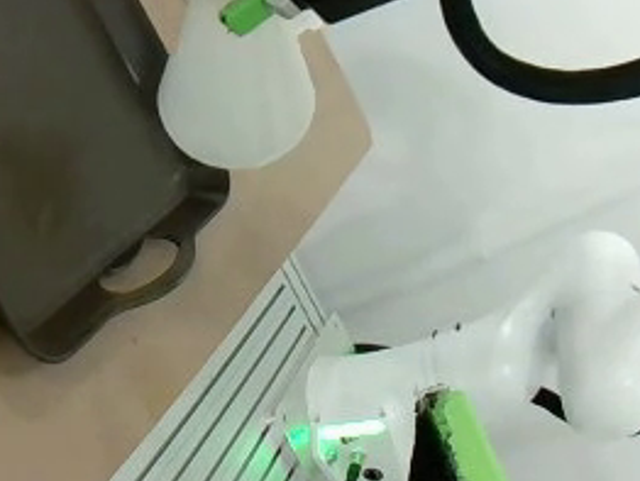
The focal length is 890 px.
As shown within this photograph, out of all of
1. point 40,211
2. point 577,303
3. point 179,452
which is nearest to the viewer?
point 40,211

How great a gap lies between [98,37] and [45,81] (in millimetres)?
87

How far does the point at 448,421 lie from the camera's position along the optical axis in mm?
132

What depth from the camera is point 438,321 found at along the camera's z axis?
77.43 inches

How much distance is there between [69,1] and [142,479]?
404 mm

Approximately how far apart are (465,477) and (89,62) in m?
0.547

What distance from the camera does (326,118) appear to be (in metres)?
0.979

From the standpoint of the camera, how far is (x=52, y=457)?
464mm

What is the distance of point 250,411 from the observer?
0.925 meters

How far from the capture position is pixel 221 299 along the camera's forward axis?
2.204 ft

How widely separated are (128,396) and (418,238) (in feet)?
4.573

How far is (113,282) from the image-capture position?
0.553 meters

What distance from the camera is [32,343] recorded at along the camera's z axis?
1.472ft

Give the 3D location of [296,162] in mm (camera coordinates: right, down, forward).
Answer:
(-22, -76, 870)

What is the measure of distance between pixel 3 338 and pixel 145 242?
6.36 inches

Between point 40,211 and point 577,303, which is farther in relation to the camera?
point 577,303

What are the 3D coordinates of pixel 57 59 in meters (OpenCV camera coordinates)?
(-0.178, -0.123, 0.576)

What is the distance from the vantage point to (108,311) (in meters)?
0.509

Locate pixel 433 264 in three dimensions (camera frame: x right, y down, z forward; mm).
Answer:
(247, 54, 1910)

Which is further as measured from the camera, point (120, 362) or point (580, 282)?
point (580, 282)

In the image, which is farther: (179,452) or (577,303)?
(577,303)

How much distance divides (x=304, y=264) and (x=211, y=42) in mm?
1517

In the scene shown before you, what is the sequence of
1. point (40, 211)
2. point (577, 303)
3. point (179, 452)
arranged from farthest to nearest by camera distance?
point (577, 303)
point (179, 452)
point (40, 211)
